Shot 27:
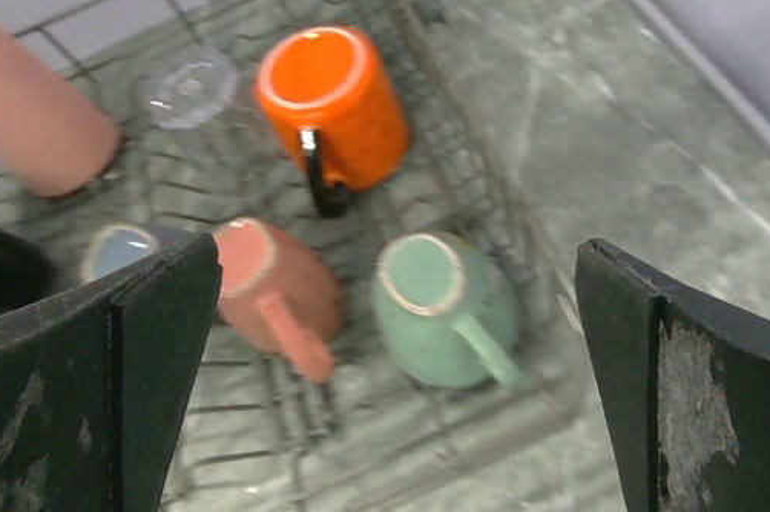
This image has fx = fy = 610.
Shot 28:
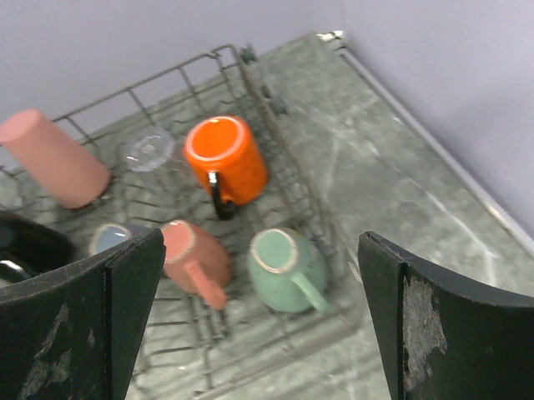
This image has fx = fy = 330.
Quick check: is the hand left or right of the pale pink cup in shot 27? right
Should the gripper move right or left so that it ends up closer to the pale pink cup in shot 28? left
